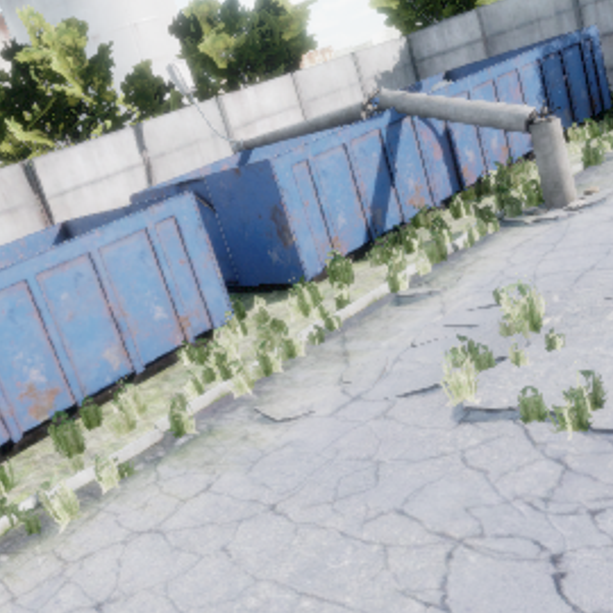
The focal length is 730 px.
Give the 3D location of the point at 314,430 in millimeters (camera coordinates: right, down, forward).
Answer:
(23, 1232, 7299)

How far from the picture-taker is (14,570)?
6186 mm

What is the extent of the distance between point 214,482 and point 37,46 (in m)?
15.0

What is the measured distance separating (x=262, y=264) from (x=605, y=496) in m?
8.42

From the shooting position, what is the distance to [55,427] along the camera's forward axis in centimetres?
856

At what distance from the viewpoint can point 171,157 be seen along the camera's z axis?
1886 centimetres

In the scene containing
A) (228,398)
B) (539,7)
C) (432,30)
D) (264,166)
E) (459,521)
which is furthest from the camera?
(432,30)

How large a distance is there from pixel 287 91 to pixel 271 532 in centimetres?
1802

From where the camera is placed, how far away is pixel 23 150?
19598 mm

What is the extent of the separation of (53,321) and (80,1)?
48.3 meters

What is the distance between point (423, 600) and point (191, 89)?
50.1 feet

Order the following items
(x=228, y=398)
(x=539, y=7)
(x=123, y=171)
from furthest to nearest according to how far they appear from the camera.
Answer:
(x=539, y=7) → (x=123, y=171) → (x=228, y=398)

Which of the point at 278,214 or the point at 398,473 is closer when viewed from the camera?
the point at 398,473

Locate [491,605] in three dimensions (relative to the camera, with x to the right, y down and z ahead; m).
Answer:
(1.04, 1.76, 4.44)

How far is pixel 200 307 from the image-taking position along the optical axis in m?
10.9

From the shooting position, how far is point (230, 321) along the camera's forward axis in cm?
1122

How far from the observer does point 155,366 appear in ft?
34.4

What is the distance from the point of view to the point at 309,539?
18.2ft

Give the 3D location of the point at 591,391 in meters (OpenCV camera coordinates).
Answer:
(2.31, 0.72, 6.50)

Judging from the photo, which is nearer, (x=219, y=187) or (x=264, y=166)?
(x=264, y=166)

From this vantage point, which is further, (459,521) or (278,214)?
(278,214)

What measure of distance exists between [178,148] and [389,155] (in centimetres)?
730

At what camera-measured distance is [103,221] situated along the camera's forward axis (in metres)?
12.7
